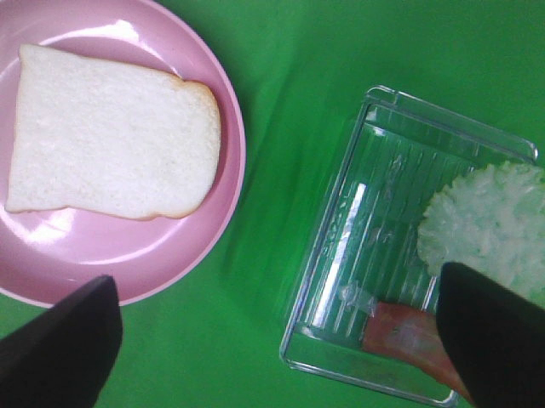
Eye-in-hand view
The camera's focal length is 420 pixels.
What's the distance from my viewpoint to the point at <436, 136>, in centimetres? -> About 32.7 centimetres
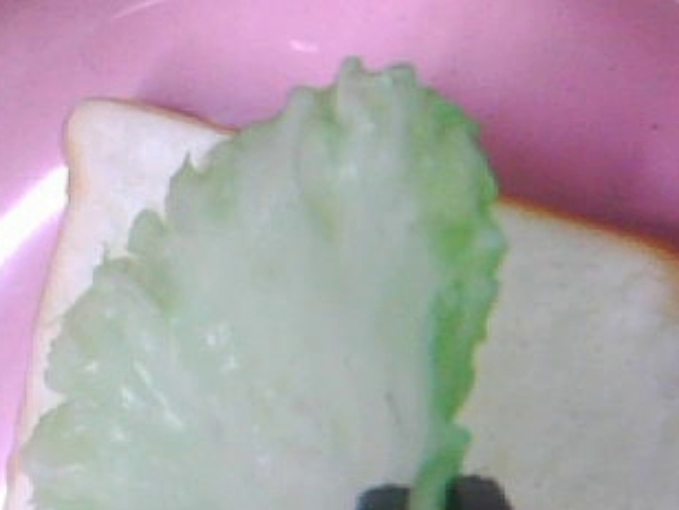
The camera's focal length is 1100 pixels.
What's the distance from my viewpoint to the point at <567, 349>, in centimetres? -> About 16.2 centimetres
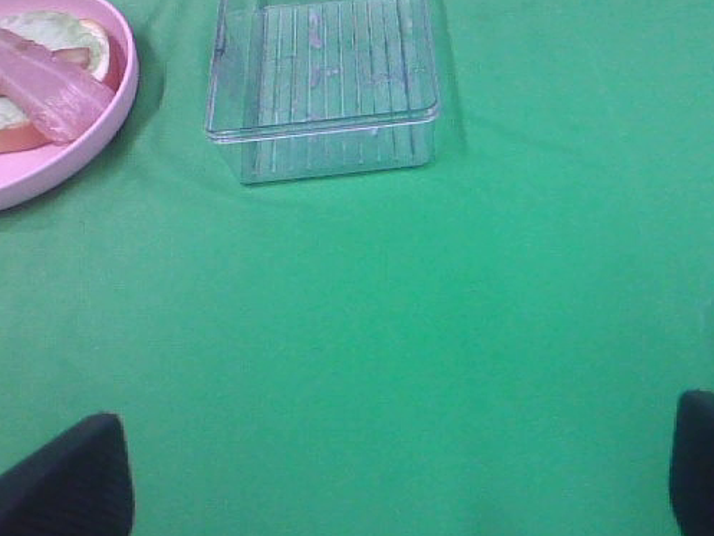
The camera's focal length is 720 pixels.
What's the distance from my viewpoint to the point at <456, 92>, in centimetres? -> About 45.9 centimetres
